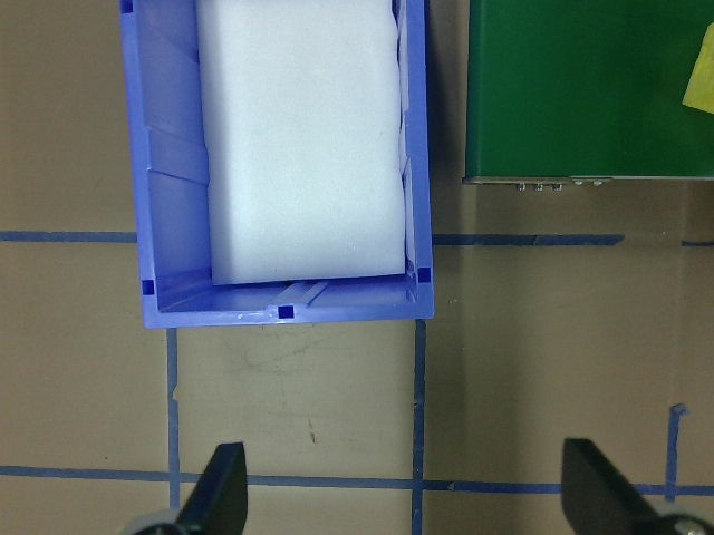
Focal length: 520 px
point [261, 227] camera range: 45 cm
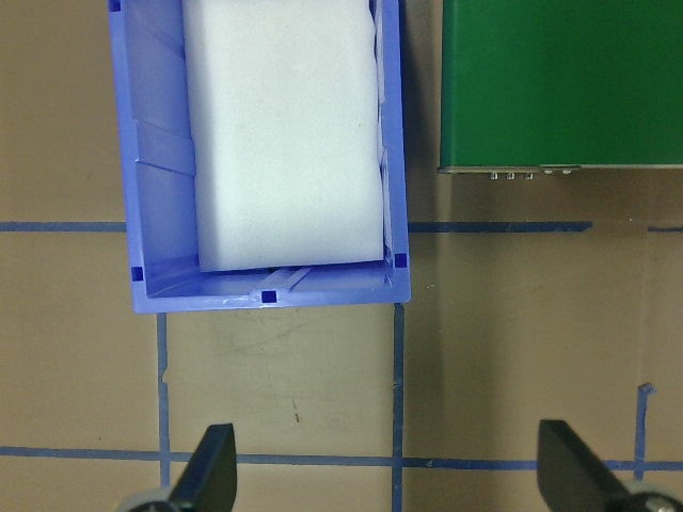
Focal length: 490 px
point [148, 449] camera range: 52 cm
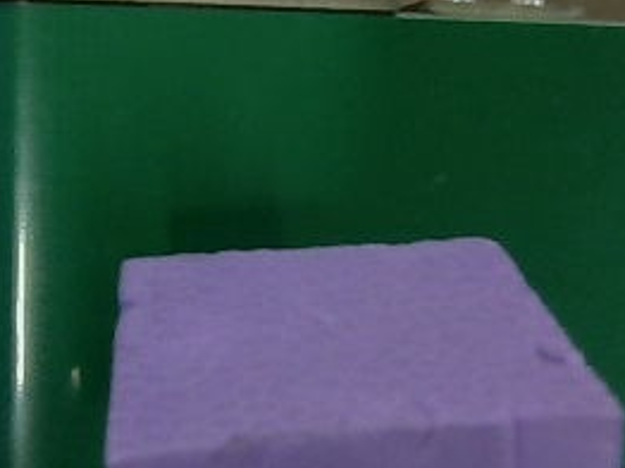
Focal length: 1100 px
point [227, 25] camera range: 20 cm
